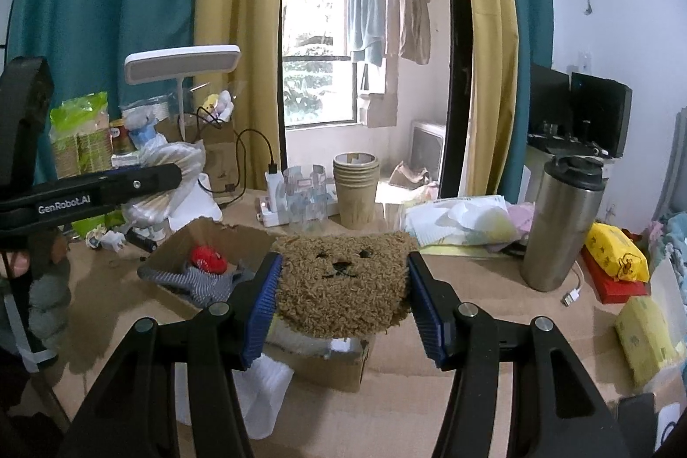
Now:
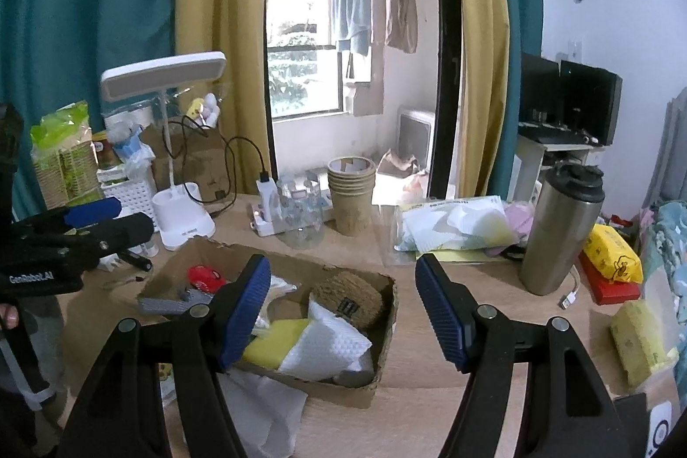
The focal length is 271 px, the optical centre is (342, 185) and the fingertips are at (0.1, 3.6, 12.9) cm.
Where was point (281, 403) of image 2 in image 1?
[267, 379]
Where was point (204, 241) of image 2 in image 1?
[209, 222]
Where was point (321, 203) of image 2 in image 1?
[326, 196]
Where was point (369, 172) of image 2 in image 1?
[373, 164]
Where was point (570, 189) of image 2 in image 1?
[569, 177]
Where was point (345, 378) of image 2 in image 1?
[333, 358]
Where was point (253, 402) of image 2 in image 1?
[243, 380]
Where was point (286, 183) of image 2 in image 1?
[293, 173]
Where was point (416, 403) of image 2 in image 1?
[410, 390]
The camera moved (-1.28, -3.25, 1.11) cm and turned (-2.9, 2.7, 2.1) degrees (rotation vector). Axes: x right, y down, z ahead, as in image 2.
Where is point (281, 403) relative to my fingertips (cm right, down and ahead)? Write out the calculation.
Same point in image 1: (267, 379)
Lens distortion: too large to triangulate
Estimated depth ≈ 16.5 cm
Right of the camera ≈ -5.0 cm
Down from the camera ≈ 17.9 cm
From the fingertips = (right, down, depth) − fingertips = (-5.0, 17.9, 16.5) − (0.1, 3.6, 12.9) = (-5.1, 14.3, 3.6) cm
Between the fingers? no
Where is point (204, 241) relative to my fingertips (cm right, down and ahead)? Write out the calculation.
Same point in image 1: (209, 222)
Lens distortion: too large to triangulate
Estimated depth ≈ 31.6 cm
Right of the camera ≈ -17.9 cm
Down from the camera ≈ 7.3 cm
From the fingertips = (right, down, depth) − fingertips = (-17.9, 7.3, 31.6) − (0.1, 3.6, 12.9) = (-18.0, 3.7, 18.7) cm
Between the fingers? no
